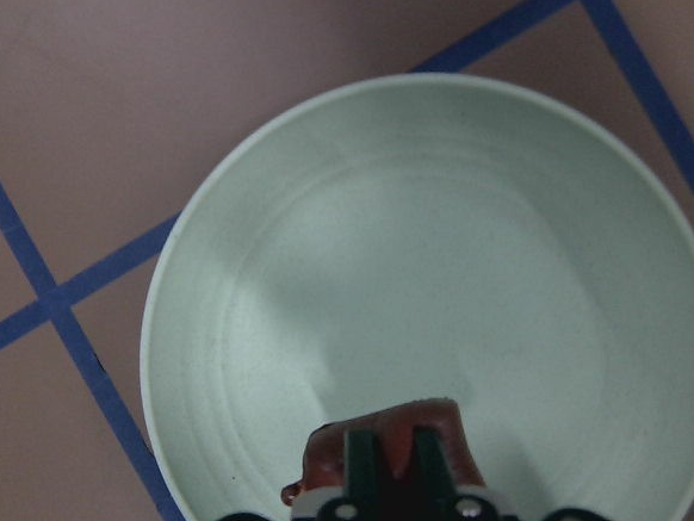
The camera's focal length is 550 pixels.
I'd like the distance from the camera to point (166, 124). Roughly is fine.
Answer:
Around 219 millimeters
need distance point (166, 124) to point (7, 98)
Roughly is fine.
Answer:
Around 67 millimeters
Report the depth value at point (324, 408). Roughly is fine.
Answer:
Around 214 millimeters
